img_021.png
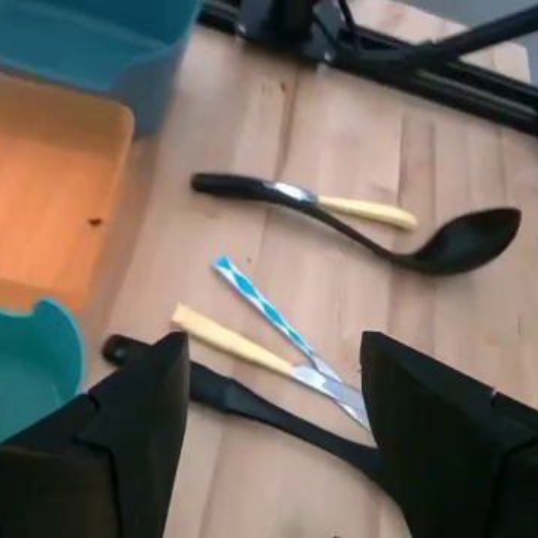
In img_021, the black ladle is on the right.
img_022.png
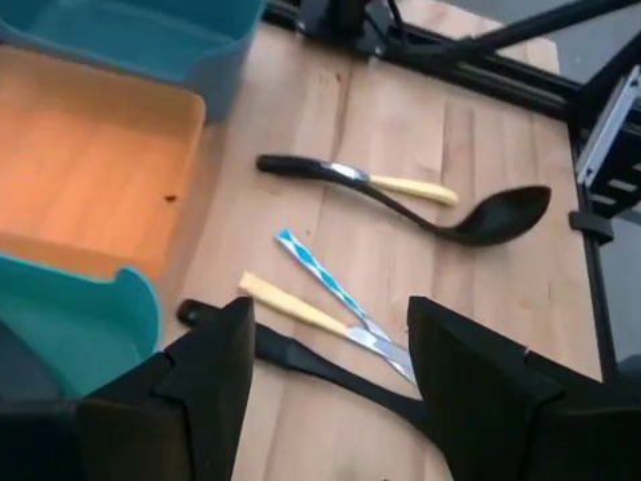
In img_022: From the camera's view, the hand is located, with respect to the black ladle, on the left.
